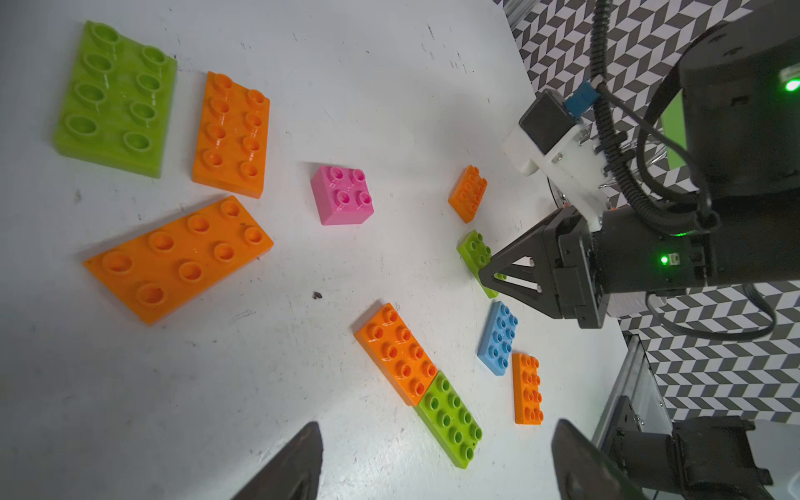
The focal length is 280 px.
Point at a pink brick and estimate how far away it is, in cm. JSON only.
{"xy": [343, 196], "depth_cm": 18.5}
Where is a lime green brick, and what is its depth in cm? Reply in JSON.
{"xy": [118, 101], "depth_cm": 12.9}
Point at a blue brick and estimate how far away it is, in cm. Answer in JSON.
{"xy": [501, 325], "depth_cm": 27.6}
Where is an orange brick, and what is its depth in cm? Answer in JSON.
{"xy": [162, 268], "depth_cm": 12.5}
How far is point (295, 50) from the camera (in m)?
0.214
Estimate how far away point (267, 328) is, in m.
0.155
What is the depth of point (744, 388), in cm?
51.3
